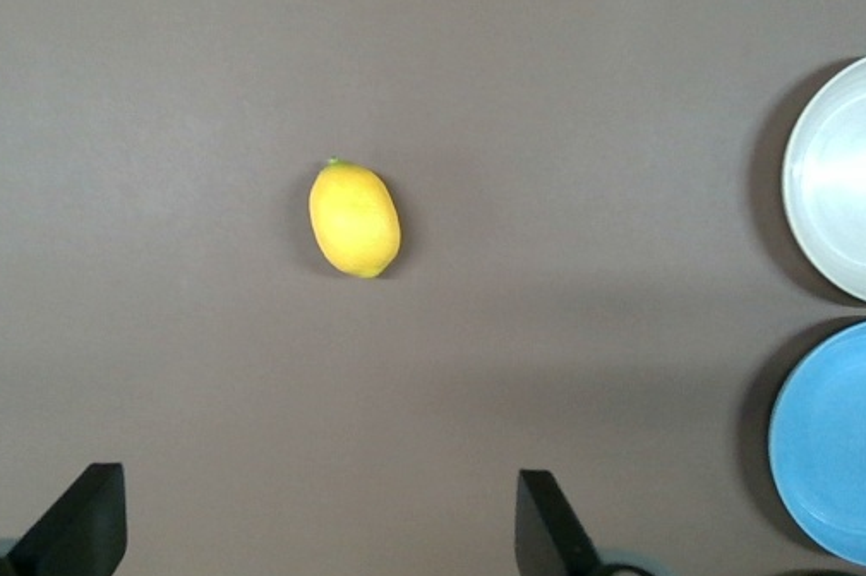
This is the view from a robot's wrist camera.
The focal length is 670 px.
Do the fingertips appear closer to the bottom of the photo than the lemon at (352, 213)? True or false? true
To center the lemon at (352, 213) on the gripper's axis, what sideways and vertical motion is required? right by 2 millimeters, up by 61 millimeters
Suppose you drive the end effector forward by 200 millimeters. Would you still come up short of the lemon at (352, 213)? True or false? true
